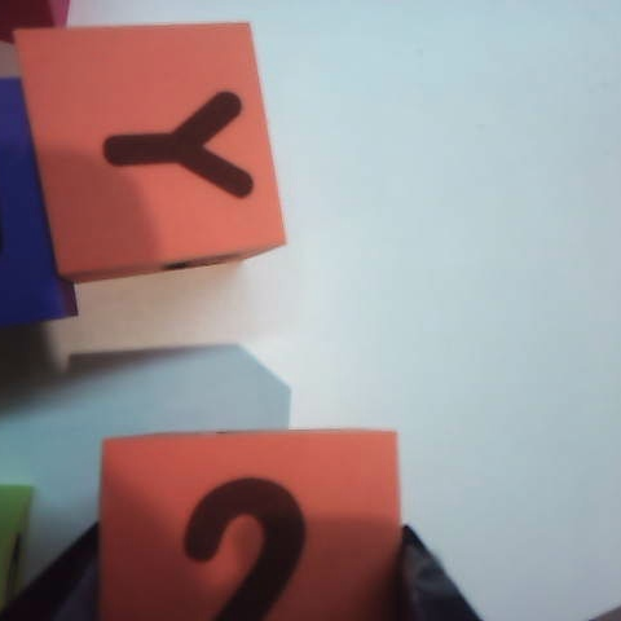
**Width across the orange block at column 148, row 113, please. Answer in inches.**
about 1.9 in

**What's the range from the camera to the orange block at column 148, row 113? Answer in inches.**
about 4.9 in

